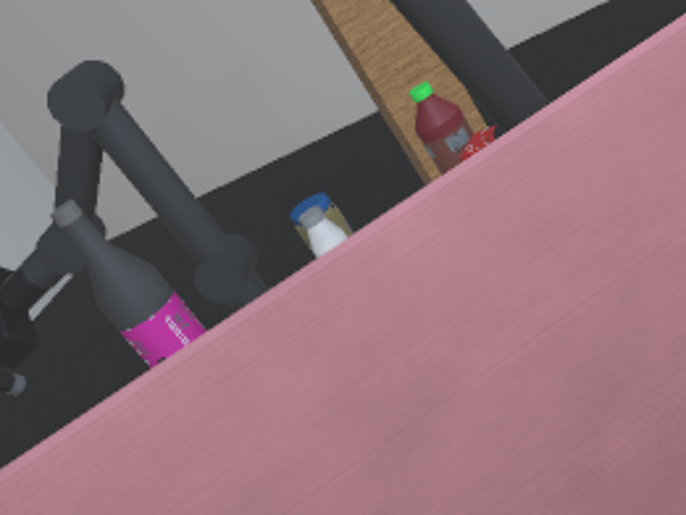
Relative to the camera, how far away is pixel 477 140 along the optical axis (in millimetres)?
1207

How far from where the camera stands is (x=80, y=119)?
45.29 inches

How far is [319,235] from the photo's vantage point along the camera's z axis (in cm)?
113.6

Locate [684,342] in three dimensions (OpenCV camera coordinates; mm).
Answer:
(266, 67, 690)

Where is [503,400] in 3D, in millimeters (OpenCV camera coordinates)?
(119, 106, 674)

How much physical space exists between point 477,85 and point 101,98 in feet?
1.606

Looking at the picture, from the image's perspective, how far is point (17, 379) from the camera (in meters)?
1.463

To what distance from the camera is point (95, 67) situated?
3.836 feet

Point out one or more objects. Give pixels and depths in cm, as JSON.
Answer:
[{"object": "bottle", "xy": [130, 292], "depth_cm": 109.3}]

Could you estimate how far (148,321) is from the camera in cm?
110.6

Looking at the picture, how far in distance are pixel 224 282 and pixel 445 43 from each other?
0.523 meters

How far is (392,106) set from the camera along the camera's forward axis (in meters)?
2.831

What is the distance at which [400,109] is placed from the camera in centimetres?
283.7
